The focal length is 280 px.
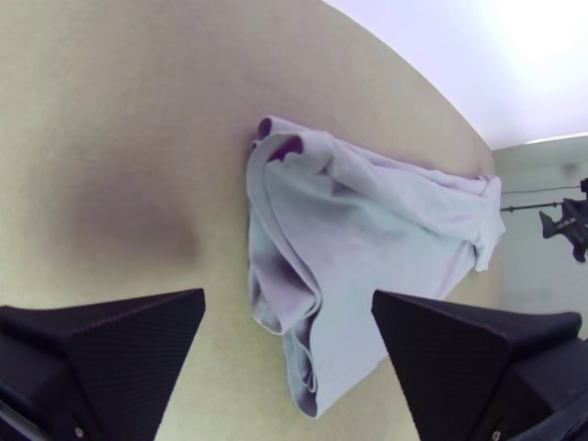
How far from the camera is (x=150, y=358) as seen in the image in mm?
64

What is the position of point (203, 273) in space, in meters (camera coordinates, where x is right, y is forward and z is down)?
(-0.045, 0.134, 0.027)

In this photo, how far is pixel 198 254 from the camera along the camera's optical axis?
0.134 metres

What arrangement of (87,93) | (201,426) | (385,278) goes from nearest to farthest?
(87,93), (201,426), (385,278)

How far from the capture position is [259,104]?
0.163m

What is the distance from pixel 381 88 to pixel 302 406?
30.0 cm

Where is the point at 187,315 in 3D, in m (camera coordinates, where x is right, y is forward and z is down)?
(-0.036, 0.087, 0.032)

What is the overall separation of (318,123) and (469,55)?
1.144 ft

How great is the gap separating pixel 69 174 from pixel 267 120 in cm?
11.2

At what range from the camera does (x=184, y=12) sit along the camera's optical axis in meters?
0.129

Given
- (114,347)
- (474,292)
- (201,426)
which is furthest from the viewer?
(474,292)

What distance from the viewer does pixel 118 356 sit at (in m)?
0.050

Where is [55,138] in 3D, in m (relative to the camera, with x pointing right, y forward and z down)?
(-0.106, 0.088, -0.037)

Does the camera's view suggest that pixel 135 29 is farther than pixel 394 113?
No

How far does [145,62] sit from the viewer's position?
0.116 m

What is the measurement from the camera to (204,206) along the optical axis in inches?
5.40

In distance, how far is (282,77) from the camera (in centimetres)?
17.7

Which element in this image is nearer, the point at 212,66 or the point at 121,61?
the point at 121,61

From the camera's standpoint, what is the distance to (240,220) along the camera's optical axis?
147 millimetres

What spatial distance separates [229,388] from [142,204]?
0.359 ft

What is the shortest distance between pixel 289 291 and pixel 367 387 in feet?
0.517

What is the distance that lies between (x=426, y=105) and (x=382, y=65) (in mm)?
120

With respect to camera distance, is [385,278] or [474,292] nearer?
[385,278]
